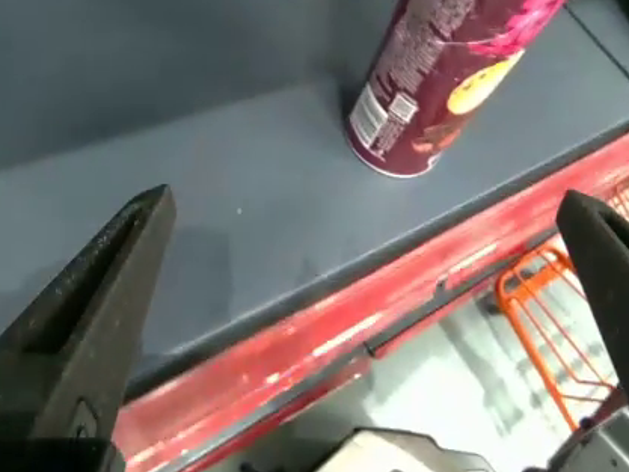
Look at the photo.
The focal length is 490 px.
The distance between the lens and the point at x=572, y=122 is 0.372 m.
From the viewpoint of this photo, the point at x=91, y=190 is 0.242 m away.
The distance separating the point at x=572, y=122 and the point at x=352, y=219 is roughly 0.217 m.
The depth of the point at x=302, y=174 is 0.278 m.
